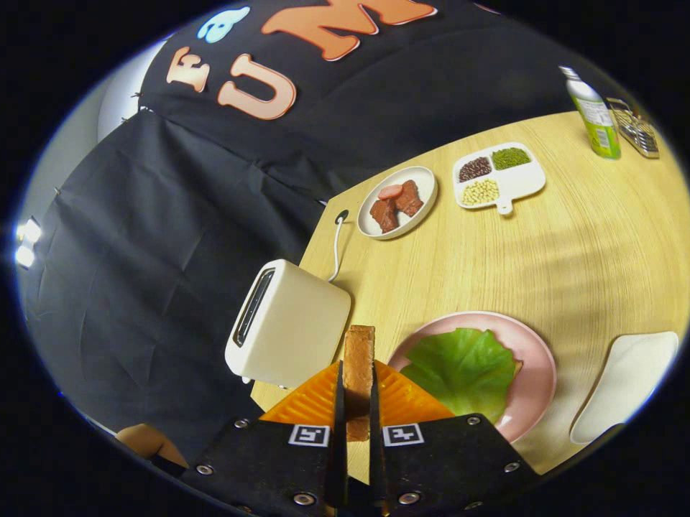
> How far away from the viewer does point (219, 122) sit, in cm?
76.3
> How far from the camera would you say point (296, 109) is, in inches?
25.3
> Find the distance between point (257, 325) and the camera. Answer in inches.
11.7
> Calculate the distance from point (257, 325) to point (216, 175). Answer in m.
0.961
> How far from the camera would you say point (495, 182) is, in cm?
29.5
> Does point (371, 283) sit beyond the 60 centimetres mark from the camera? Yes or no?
No.
